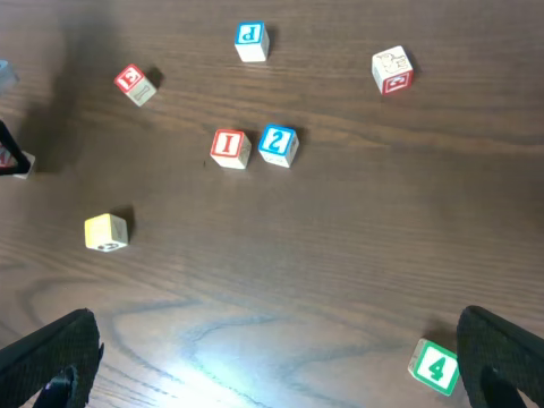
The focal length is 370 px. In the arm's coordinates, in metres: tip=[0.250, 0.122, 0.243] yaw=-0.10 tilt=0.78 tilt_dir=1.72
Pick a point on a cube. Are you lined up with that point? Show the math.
Cube: pixel (392, 69)
Going straight down, the gripper lands at: (338, 327)
Offset right in the picture ≈ 0.064 m
Offset up in the picture ≈ 0.239 m
Picture right, in the arm's axes = (cos(yaw), sin(yaw)) = (cos(-0.10), sin(-0.10)) = (0.995, -0.100)
Picture up, in the arm's axes = (-sin(yaw), cos(yaw)) = (0.100, 0.995)
Move = offset right * picture right + offset up * picture up = 0.064 * (0.995, -0.100) + 0.239 * (0.100, 0.995) = (0.088, 0.231) m
Target = tip + move = (0.250, 0.122) + (0.088, 0.231) = (0.338, 0.353) m
Distance to move = sqrt(0.088^2 + 0.231^2) = 0.247 m
Lined up (within 0.02 m)? 0.247 >= 0.02, so no
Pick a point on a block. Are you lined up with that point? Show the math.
Block: pixel (251, 33)
Going straight down, the gripper lands at: (338, 327)
Offset right in the picture ≈ -0.079 m
Offset up in the picture ≈ 0.306 m
Picture right, in the arm's axes = (cos(yaw), sin(yaw)) = (cos(-0.10), sin(-0.10)) = (0.995, -0.100)
Picture up, in the arm's axes = (-sin(yaw), cos(yaw)) = (0.100, 0.995)
Move = offset right * picture right + offset up * picture up = -0.079 * (0.995, -0.100) + 0.306 * (0.100, 0.995) = (-0.048, 0.312) m
Target = tip + move = (0.250, 0.122) + (-0.048, 0.312) = (0.202, 0.434) m
Distance to move = sqrt((-0.048)^2 + 0.312^2) = 0.316 m
Lined up (within 0.02 m)? 0.316 >= 0.02, so no
